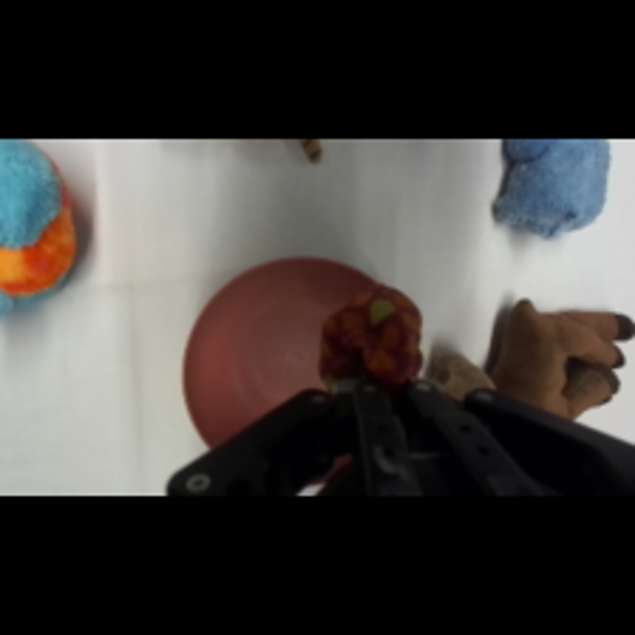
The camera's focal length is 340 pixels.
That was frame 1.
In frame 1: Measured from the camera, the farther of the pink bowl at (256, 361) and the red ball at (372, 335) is the pink bowl.
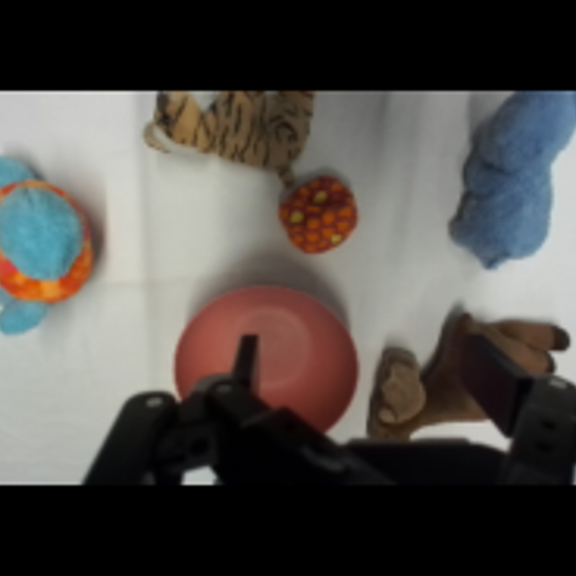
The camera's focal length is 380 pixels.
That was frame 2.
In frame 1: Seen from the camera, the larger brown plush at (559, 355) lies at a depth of 0.295 metres.
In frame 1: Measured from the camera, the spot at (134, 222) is 0.283 metres away.
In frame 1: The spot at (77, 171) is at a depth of 0.273 metres.
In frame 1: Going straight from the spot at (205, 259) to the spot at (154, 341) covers 0.084 metres.
